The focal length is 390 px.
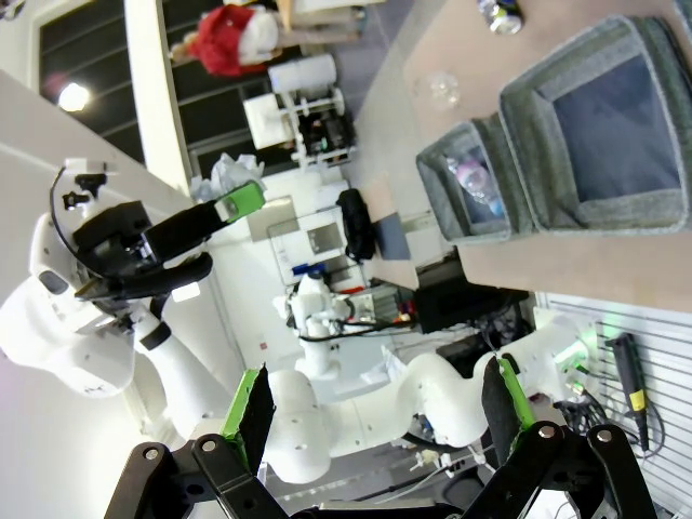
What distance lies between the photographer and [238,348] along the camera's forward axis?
222.88 inches

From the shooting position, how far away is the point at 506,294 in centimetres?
202.2

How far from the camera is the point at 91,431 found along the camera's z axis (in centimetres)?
166.5

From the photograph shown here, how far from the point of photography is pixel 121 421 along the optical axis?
2001 mm

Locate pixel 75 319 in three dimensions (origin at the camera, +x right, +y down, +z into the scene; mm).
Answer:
(-256, 47, 316)

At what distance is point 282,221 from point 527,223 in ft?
17.592

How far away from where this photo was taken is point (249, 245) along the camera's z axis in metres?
5.757

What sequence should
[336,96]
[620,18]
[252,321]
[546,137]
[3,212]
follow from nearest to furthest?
[620,18]
[546,137]
[3,212]
[336,96]
[252,321]

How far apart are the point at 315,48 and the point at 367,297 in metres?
4.018

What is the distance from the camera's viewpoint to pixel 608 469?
0.073 meters

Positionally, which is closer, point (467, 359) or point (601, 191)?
point (601, 191)

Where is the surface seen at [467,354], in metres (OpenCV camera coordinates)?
(0.913, 0.617, 2.788)

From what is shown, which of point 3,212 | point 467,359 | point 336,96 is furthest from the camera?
point 336,96

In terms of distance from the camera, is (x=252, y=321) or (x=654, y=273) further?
(x=252, y=321)

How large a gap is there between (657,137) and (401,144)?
11.134 ft

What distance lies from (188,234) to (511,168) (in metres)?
0.534

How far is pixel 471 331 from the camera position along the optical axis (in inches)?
116.34

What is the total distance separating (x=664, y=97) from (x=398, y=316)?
196.4 centimetres

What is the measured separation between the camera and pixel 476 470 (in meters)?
2.431

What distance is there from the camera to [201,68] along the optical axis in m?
5.668

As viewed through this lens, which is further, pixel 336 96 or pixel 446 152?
pixel 336 96

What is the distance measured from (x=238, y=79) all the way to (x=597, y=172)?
640.9 centimetres

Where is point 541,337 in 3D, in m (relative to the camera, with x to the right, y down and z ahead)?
(0.443, 0.152, 0.808)
